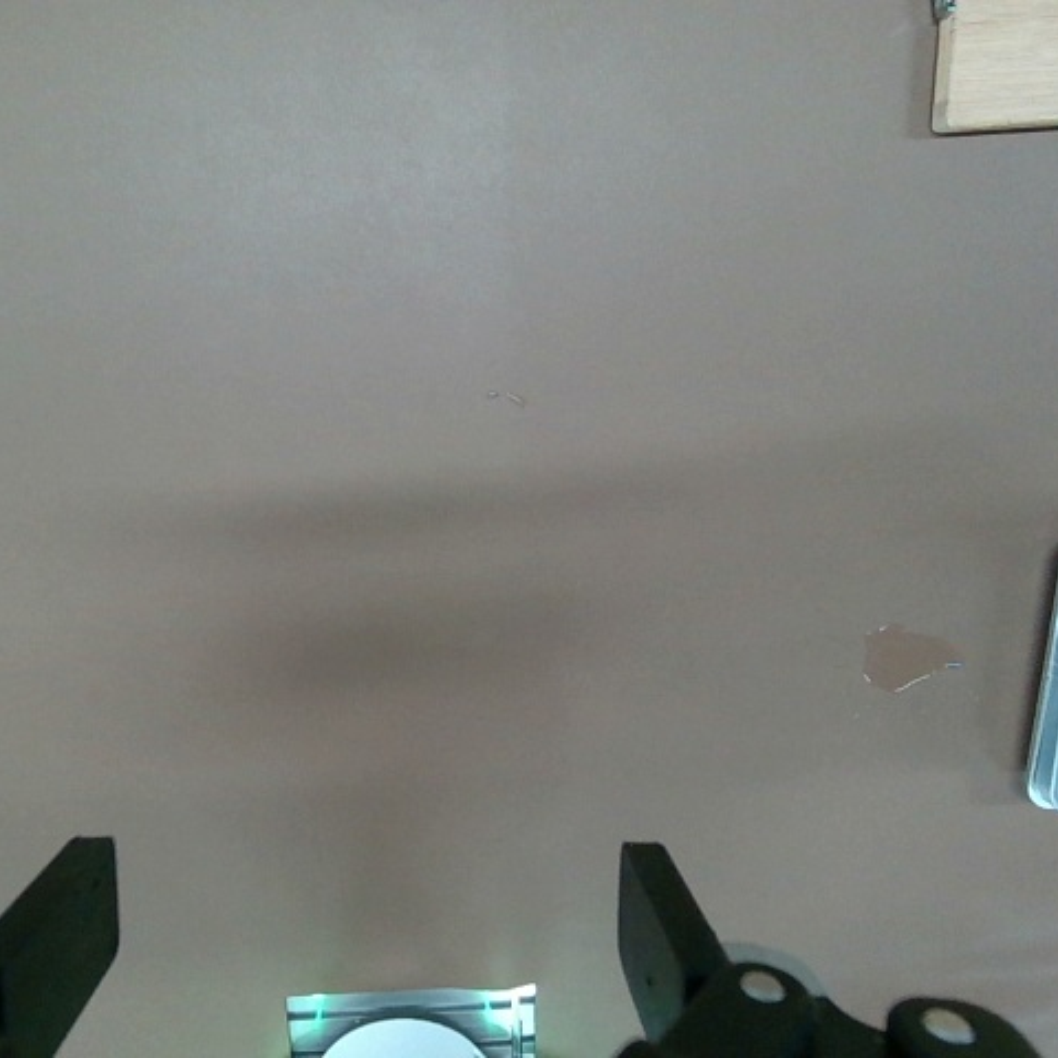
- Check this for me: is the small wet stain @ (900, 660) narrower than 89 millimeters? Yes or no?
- yes
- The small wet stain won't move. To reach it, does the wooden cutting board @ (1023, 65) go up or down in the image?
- down
